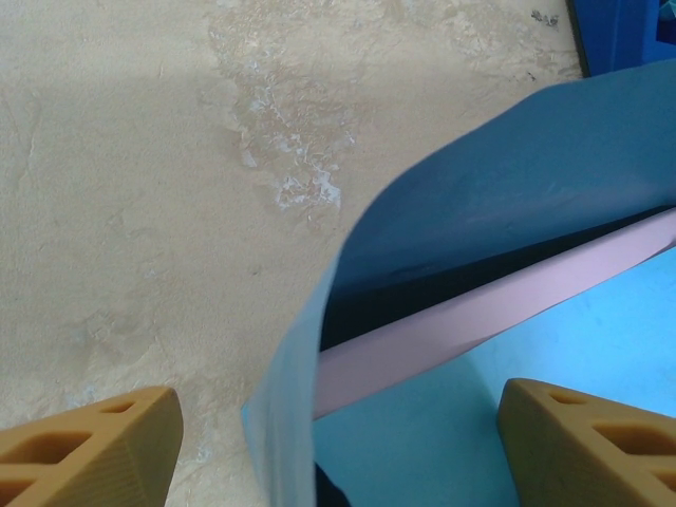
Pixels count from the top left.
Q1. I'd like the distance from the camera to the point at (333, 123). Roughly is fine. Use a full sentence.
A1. Along the camera's viewing axis, the point at (333, 123) is 28 cm out.

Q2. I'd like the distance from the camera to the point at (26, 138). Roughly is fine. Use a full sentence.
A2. Along the camera's viewing axis, the point at (26, 138) is 22 cm out.

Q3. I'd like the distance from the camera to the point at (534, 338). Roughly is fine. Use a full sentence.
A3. Along the camera's viewing axis, the point at (534, 338) is 10 cm out.

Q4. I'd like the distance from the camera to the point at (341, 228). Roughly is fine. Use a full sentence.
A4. Along the camera's viewing axis, the point at (341, 228) is 26 cm out.

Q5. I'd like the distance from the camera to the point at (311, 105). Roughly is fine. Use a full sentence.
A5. Along the camera's viewing axis, the point at (311, 105) is 28 cm out.

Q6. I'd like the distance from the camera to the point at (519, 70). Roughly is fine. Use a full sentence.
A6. Along the camera's viewing axis, the point at (519, 70) is 34 cm out.

